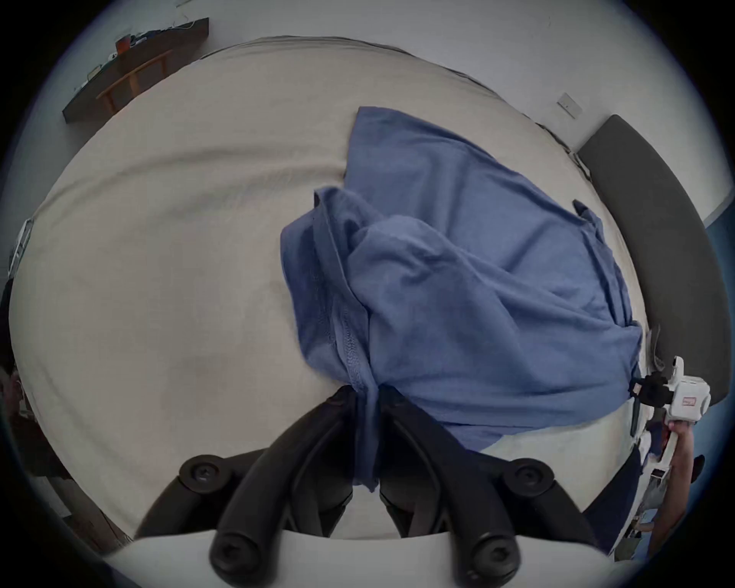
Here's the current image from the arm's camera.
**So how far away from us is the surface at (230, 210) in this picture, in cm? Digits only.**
12.9

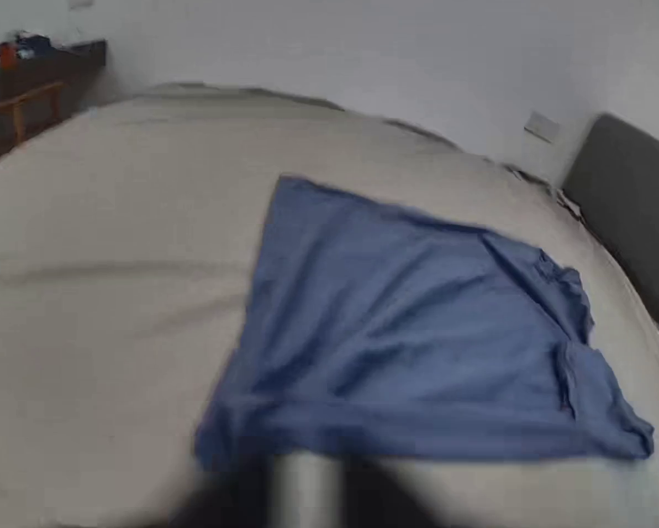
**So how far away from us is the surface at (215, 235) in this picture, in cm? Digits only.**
40.7

